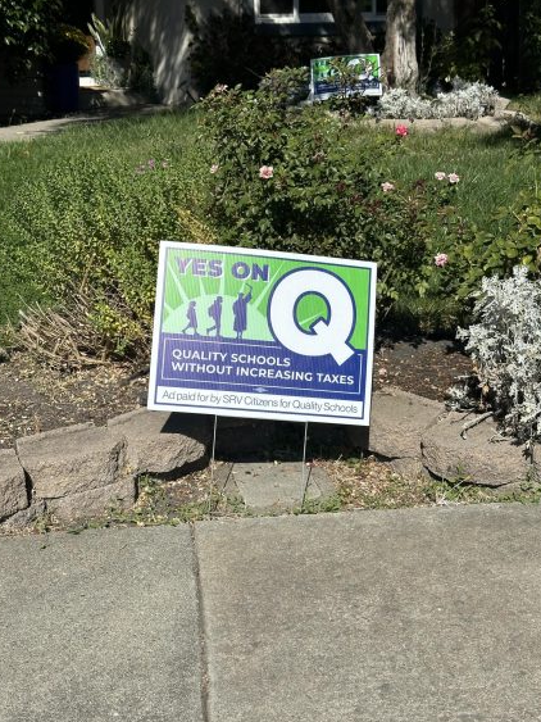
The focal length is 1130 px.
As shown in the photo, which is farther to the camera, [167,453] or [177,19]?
[177,19]

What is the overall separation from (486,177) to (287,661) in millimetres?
5638

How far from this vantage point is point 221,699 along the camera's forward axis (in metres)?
3.31

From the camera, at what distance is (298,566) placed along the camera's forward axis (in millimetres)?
4075

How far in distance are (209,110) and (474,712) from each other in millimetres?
3178

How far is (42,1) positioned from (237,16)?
3001 mm

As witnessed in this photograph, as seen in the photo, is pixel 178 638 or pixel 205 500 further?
pixel 205 500

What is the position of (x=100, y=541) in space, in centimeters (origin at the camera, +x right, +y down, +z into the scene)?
(-65, 69, 431)

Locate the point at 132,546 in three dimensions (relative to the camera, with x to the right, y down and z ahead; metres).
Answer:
(-0.52, 0.70, 4.26)

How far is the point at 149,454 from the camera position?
4.62 meters

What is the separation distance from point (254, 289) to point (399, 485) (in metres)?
1.04

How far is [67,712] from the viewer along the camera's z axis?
326 cm

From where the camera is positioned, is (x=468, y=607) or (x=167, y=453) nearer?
(x=468, y=607)

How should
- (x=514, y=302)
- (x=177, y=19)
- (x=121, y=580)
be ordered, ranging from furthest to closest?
1. (x=177, y=19)
2. (x=514, y=302)
3. (x=121, y=580)

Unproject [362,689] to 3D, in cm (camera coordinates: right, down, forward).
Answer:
(27, 97, 334)

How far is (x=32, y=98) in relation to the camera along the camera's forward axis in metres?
14.4

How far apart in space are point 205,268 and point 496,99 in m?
8.40

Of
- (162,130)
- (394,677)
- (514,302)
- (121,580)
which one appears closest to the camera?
(394,677)

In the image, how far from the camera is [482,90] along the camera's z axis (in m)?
11.9

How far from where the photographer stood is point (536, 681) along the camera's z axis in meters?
3.37

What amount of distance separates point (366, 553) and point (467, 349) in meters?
1.18

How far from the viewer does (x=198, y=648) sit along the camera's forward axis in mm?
3569

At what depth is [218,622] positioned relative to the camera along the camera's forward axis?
371cm
